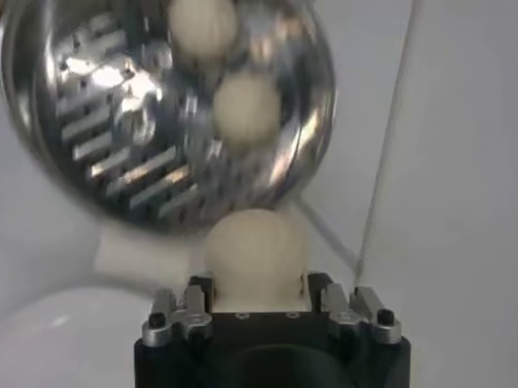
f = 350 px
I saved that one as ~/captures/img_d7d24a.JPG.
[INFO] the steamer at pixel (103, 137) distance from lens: 0.34 meters
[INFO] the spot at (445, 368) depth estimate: 0.59 meters
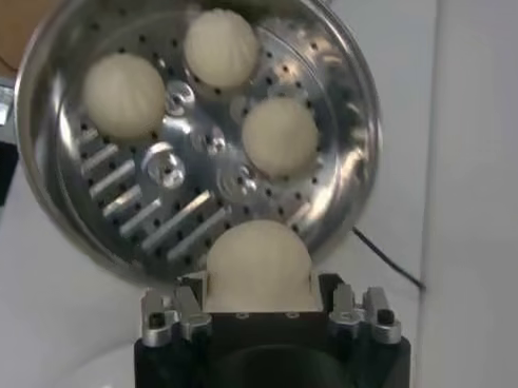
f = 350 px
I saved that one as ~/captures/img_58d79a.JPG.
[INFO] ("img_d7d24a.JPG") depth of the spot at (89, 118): 0.34 meters
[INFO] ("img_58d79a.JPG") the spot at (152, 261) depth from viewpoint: 0.31 meters
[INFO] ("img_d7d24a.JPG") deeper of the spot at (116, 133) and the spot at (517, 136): the spot at (517, 136)
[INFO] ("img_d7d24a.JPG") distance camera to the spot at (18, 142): 0.45 meters
